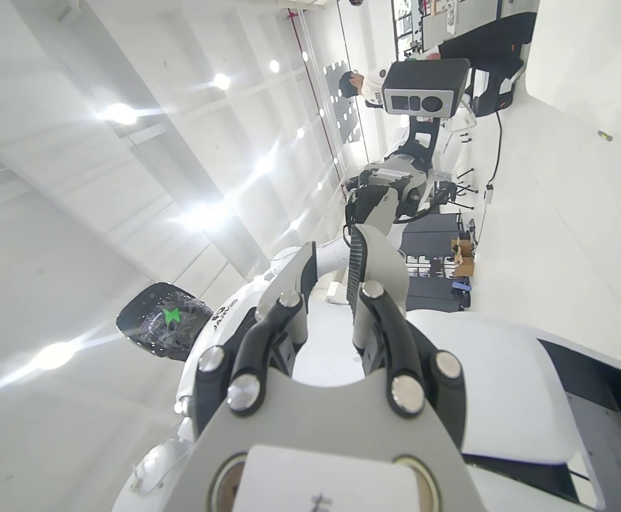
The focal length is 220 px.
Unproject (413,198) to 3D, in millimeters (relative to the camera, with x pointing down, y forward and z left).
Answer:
(-52, 270, -106)

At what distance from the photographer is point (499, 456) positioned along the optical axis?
0.882ft

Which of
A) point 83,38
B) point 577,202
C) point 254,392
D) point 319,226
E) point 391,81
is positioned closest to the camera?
point 254,392

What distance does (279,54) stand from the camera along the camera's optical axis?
5.763 m

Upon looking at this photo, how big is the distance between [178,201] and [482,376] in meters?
4.260

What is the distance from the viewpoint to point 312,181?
7043 millimetres

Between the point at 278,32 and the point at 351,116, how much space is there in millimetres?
3035

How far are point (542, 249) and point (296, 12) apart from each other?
8170 millimetres

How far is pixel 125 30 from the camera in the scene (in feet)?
9.667

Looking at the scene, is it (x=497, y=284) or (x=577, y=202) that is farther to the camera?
(x=497, y=284)

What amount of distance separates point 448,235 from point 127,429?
5.808 m

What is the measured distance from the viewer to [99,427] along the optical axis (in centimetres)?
251.8

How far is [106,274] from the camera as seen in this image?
8.945ft

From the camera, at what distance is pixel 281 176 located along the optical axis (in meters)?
5.843

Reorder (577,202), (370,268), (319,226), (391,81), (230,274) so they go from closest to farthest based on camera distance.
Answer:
(370,268) < (391,81) < (577,202) < (230,274) < (319,226)

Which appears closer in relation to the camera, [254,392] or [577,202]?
[254,392]

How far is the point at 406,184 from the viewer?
26.8 cm

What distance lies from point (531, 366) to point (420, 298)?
4555 millimetres

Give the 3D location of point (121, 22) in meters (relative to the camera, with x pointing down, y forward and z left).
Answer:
(-2.928, 2.879, 2.796)

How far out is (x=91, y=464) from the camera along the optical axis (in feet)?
7.928

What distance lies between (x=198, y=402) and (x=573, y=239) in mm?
2028

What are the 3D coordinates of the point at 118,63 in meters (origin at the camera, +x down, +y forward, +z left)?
(-2.321, 2.835, 2.780)
